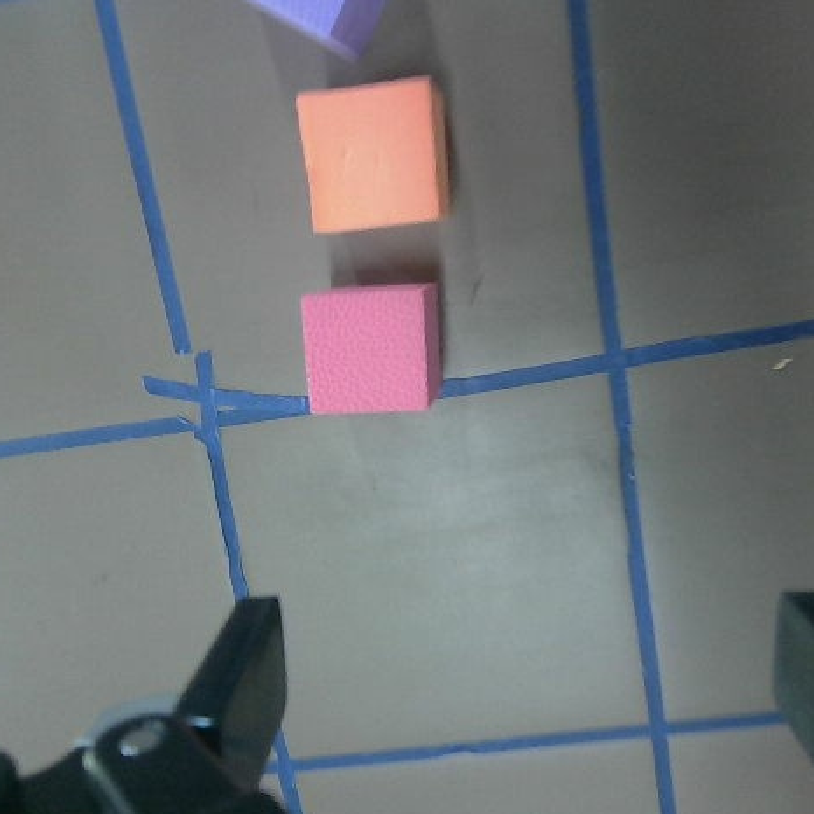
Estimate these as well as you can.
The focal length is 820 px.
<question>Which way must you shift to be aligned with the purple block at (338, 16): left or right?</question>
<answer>Left</answer>
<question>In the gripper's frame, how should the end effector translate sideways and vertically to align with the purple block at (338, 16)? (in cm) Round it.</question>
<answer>Left: 7 cm and up: 16 cm</answer>
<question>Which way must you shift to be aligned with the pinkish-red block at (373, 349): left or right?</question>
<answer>Left</answer>
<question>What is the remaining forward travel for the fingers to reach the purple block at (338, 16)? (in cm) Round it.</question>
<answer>23 cm</answer>
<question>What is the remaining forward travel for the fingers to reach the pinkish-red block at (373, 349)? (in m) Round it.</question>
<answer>0.24 m</answer>
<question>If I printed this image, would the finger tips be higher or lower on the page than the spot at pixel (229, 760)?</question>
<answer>Higher</answer>
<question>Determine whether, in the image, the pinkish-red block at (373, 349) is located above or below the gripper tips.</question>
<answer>Above</answer>
